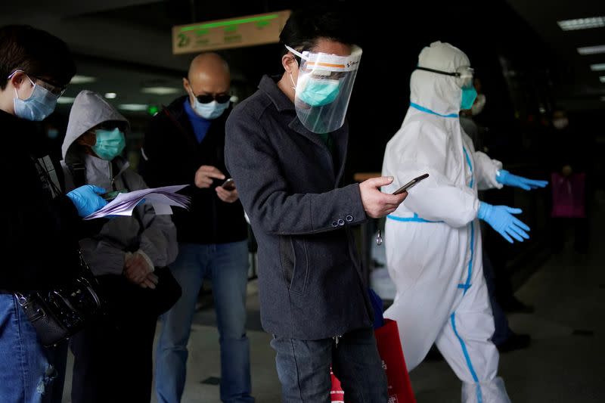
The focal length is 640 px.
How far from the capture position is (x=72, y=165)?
226 centimetres

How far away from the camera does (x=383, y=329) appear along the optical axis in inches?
88.4

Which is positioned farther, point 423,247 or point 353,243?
point 423,247

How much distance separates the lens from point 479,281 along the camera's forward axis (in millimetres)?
2779

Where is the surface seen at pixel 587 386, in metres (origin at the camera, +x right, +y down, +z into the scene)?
(1.54, 1.00, 3.46)

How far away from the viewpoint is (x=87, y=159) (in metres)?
2.32

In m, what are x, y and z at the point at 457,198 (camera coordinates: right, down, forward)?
(0.61, -0.01, 2.51)

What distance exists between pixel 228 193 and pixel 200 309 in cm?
270

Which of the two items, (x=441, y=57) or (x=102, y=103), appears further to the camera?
(x=441, y=57)

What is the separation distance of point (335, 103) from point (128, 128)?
1075mm

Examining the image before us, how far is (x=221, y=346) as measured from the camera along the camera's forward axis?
296 cm

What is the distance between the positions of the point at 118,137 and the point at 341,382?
46.9 inches

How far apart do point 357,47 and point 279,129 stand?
1.06ft

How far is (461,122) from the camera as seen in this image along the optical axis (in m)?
3.77

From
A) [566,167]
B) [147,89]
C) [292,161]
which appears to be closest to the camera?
[292,161]

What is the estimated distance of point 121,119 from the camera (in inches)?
94.6

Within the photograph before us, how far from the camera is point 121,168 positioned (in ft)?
8.03

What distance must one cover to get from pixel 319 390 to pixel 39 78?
1.15 meters

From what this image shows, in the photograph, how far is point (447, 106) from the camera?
284cm

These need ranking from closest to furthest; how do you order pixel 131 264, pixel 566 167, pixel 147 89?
pixel 131 264 < pixel 147 89 < pixel 566 167

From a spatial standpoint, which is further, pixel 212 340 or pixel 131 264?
pixel 212 340

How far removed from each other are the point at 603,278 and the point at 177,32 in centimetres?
488

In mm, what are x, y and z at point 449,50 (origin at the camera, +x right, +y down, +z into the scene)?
(666, -685, 2904)
